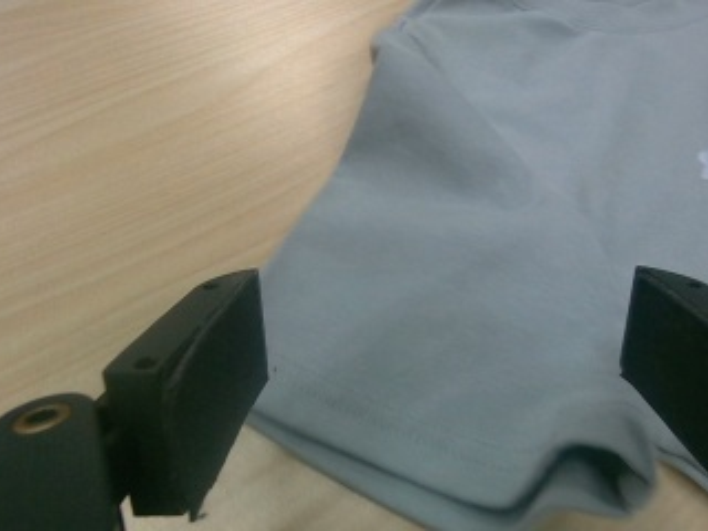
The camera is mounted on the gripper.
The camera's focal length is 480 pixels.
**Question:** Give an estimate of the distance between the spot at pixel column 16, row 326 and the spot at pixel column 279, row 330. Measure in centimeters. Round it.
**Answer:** 8

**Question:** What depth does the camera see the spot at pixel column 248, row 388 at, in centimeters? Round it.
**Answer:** 9

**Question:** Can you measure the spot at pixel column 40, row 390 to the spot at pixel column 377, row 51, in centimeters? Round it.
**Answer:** 18

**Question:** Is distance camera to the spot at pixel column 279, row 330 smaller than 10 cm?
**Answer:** No.

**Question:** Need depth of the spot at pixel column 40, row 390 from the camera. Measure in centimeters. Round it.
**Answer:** 14

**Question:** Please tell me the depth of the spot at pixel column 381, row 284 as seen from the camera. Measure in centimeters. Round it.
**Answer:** 16

